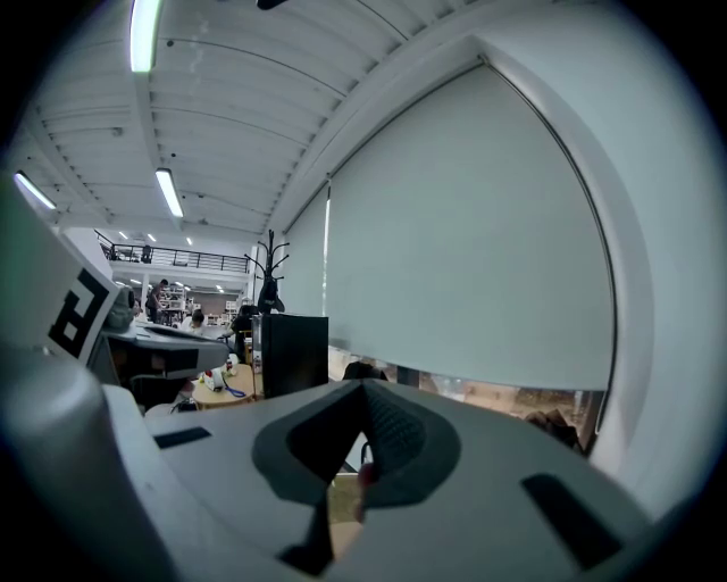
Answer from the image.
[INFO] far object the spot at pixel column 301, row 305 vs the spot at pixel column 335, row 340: The spot at pixel column 301, row 305
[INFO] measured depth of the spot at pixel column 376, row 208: 1.12 m
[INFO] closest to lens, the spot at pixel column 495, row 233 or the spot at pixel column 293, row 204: The spot at pixel column 495, row 233
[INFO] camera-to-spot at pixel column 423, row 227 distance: 0.82 m
